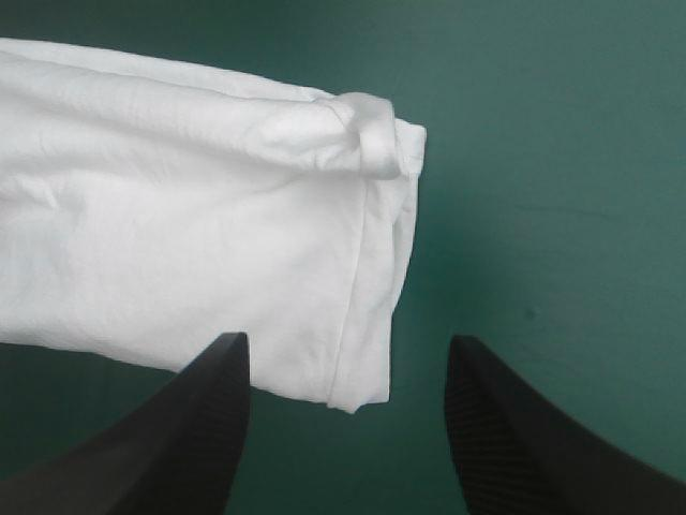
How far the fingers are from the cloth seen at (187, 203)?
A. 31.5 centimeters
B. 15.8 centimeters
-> B
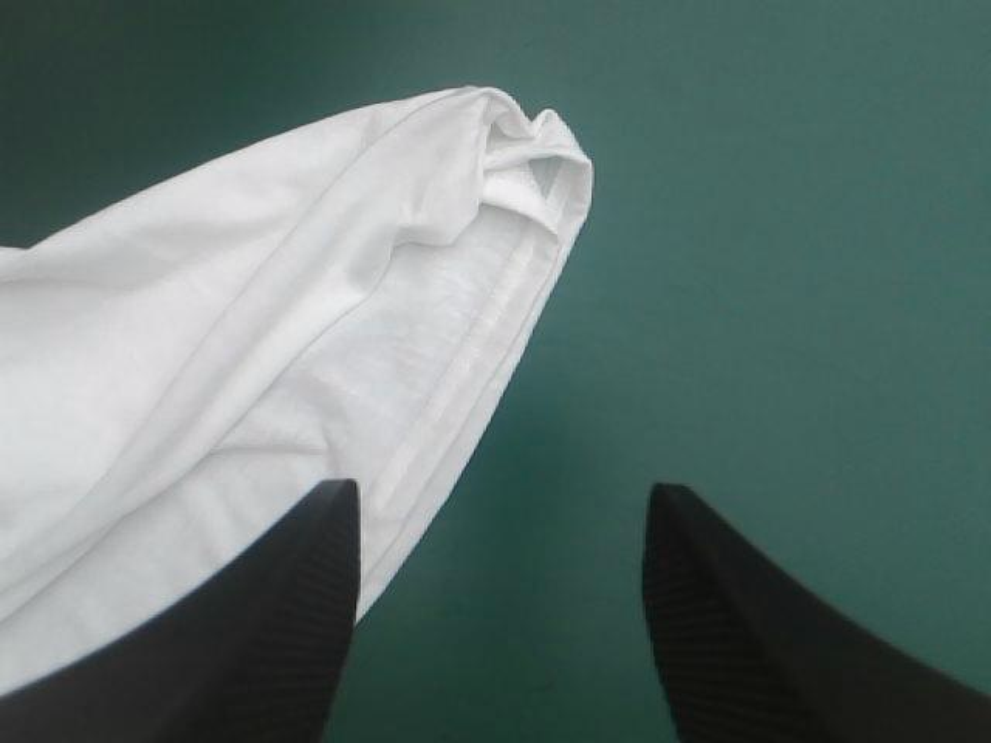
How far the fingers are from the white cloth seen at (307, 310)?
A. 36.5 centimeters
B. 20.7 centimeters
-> B
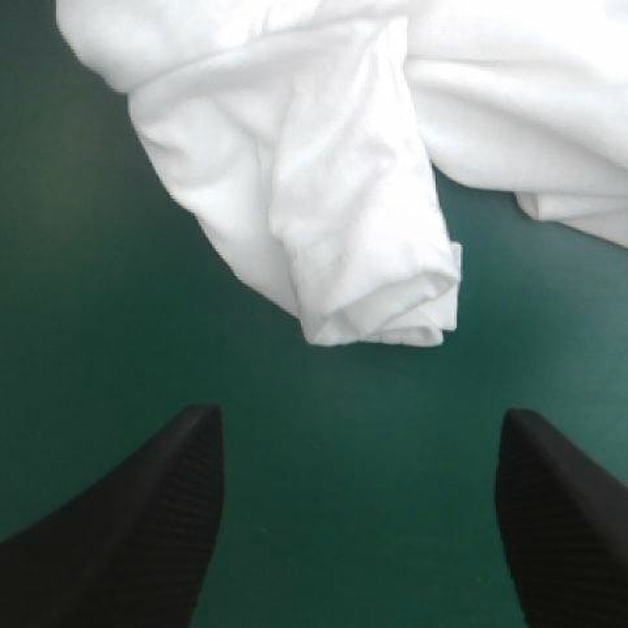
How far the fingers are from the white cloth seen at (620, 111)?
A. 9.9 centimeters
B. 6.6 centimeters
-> A
